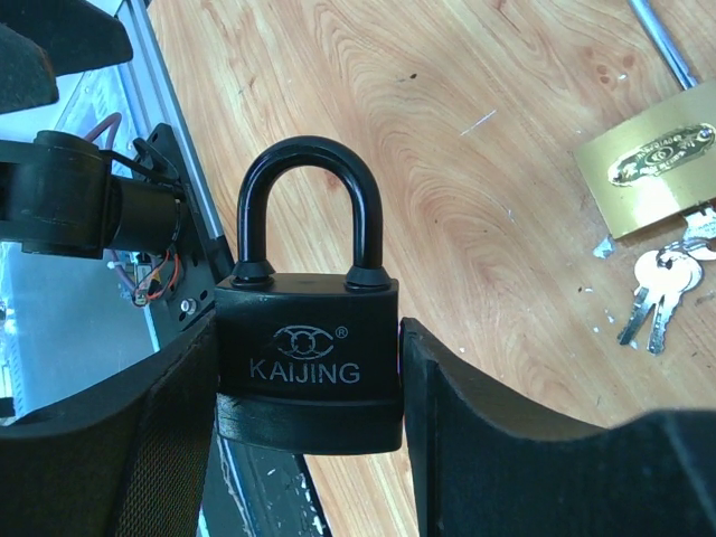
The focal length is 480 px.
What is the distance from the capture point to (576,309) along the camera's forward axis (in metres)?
0.228

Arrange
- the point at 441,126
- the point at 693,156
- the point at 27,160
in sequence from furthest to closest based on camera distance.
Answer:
the point at 27,160 → the point at 441,126 → the point at 693,156

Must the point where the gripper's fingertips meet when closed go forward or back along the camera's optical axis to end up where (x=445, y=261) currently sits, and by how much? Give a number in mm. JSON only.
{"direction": "forward", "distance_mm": 122}

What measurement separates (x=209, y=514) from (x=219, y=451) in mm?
52

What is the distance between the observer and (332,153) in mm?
128

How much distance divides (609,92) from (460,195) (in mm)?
84

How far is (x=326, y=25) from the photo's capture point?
0.343m

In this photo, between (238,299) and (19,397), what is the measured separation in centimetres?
70.4

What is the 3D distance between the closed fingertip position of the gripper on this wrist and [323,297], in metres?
0.025

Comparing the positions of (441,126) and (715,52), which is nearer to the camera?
(715,52)

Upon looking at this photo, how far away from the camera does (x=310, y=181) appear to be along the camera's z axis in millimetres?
340

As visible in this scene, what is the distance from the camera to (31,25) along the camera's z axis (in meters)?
0.159

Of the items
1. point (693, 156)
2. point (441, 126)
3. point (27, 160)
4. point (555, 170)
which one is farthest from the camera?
point (27, 160)

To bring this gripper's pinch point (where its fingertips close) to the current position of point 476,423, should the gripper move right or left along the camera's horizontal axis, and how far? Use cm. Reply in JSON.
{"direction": "right", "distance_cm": 3.1}

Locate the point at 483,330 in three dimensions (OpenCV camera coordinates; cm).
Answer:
(6.5, 3.2, 25.5)

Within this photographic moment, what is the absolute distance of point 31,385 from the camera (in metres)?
0.626

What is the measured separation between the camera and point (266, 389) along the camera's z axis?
0.425 ft

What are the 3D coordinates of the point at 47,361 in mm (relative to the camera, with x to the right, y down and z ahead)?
(-402, 121, 601)

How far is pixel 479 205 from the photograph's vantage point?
0.262 metres

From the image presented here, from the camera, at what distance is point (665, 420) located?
0.036 m

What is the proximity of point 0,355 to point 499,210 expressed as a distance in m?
0.794

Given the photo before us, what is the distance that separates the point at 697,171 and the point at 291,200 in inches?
9.47

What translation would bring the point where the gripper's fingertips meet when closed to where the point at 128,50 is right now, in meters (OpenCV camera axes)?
(-0.070, -0.098, 0.020)

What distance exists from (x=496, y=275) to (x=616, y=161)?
0.251 ft

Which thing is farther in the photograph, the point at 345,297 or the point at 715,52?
the point at 715,52

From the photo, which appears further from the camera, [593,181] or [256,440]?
[593,181]

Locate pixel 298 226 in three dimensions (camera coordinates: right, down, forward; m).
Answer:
(-0.043, -0.030, 0.344)
